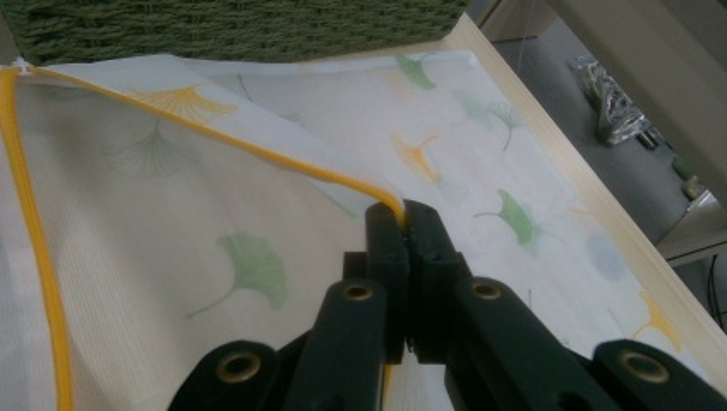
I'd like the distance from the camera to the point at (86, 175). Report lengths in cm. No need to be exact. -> 21 centimetres
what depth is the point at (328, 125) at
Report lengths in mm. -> 301 millimetres
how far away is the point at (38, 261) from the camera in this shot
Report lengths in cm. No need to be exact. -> 19 centimetres
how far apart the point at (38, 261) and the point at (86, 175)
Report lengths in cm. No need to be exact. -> 5 centimetres
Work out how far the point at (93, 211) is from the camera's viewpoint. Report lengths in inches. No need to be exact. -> 8 inches
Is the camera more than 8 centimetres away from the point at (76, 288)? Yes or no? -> yes
